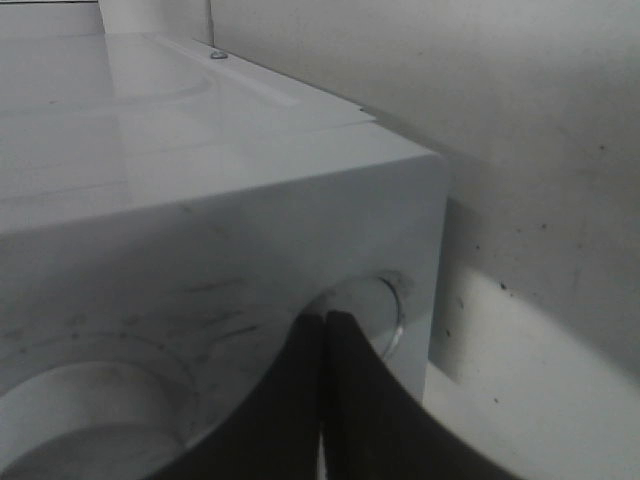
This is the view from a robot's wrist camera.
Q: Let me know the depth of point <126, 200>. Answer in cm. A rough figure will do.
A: 9 cm.
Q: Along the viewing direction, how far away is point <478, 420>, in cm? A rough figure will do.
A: 16 cm.
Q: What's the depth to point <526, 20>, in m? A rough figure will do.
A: 0.12 m.
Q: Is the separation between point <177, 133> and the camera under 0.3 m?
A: Yes.
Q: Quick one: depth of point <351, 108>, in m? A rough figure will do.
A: 0.16 m.
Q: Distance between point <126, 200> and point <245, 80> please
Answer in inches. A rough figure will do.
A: 5 in.
